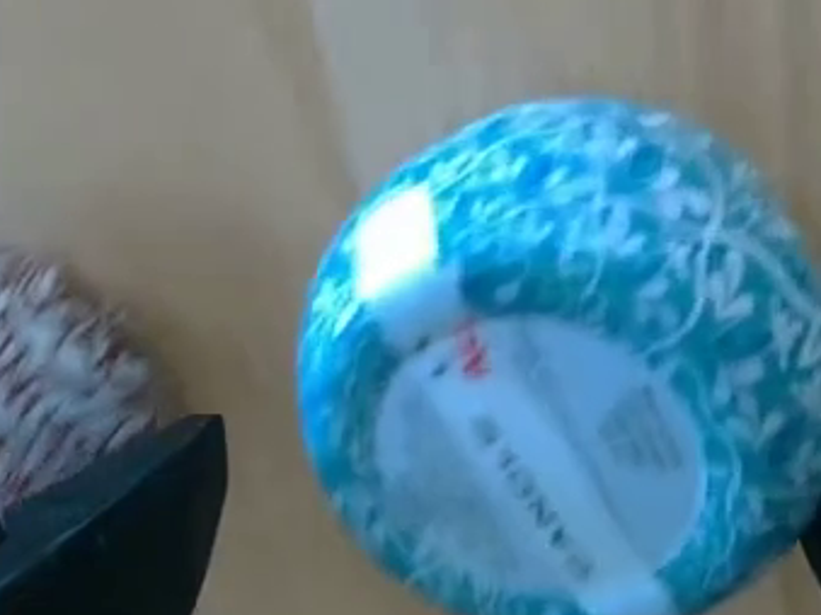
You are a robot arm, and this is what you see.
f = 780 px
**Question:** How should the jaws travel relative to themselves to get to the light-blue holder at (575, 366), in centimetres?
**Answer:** Roughly 0.1cm right, 2.6cm up and 3.2cm back.

